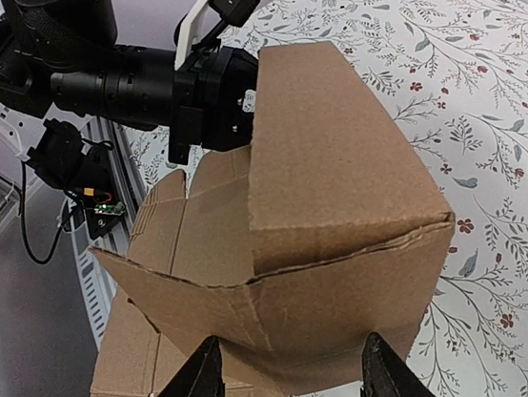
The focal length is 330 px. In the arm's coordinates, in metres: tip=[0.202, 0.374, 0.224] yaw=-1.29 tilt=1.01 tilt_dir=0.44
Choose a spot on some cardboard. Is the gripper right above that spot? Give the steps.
Cardboard: at (306, 241)
Where the gripper would land: (291, 349)
Error right in the image ≈ 0.014 m
Error up in the image ≈ 0.021 m
Image right, in the arm's axes = (cos(yaw), sin(yaw)) = (cos(-1.29), sin(-1.29)) = (0.277, -0.961)
Image up, in the arm's axes = (-sin(yaw), cos(yaw)) = (0.961, 0.277)
Move = error right × image right + error up × image up = 0.014 × (0.277, -0.961) + 0.021 × (0.961, 0.277) = (0.024, -0.008) m
New position = tip + move = (0.202, 0.374) + (0.024, -0.008) = (0.226, 0.366) m
Distance to move = √(0.024² + (-0.008)²) = 0.025 m
Lined up (within 0.02 m)? 0.025 ≥ 0.02, so no
